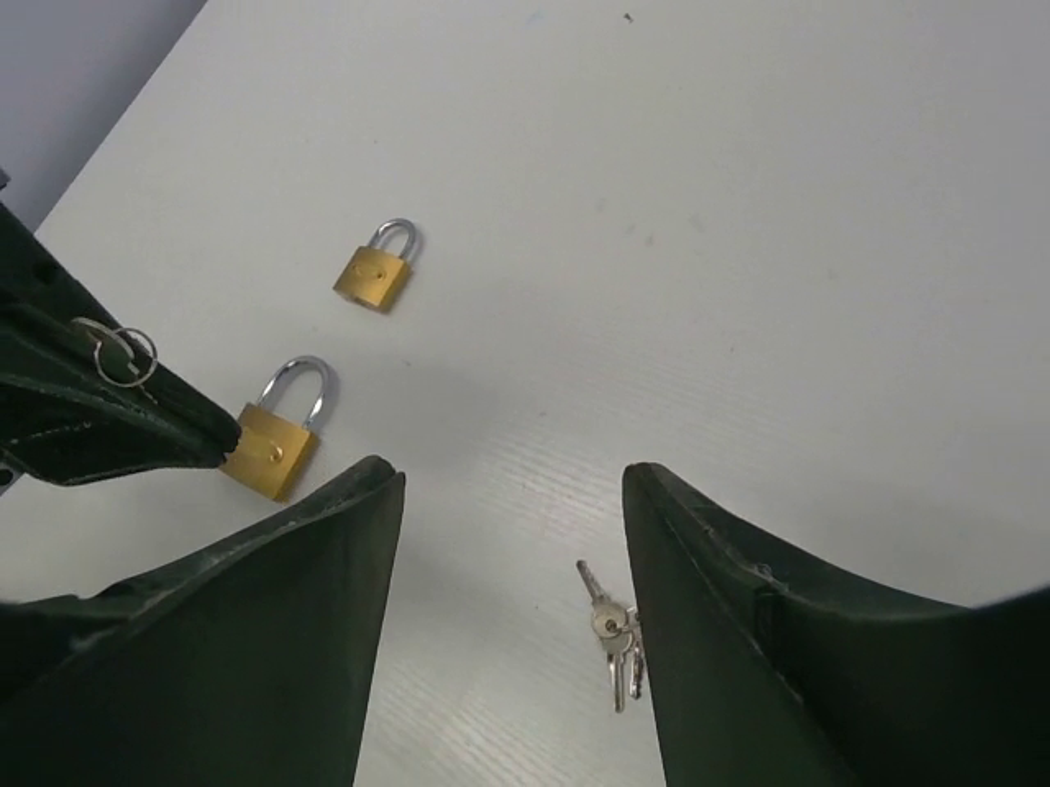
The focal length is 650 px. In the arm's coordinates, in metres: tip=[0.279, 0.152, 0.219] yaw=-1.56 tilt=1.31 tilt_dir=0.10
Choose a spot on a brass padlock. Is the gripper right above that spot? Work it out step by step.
Brass padlock: pixel (373, 279)
Where the gripper would land: (649, 585)
Error right in the picture ≈ -0.178 m
Error up in the picture ≈ 0.218 m
Picture right, in the arm's axes = (cos(yaw), sin(yaw)) = (cos(-1.56), sin(-1.56)) = (0.011, -1.000)
Picture up, in the arm's axes = (-sin(yaw), cos(yaw)) = (1.000, 0.011)
Move = error right * picture right + error up * picture up = -0.178 * (0.011, -1.000) + 0.218 * (1.000, 0.011) = (0.216, 0.180) m
Goal = tip + move = (0.279, 0.152) + (0.216, 0.180) = (0.495, 0.332) m
Length of the move = sqrt(0.216^2 + 0.180^2) = 0.281 m
Lined up (within 0.02 m)? 0.281 >= 0.02, so no
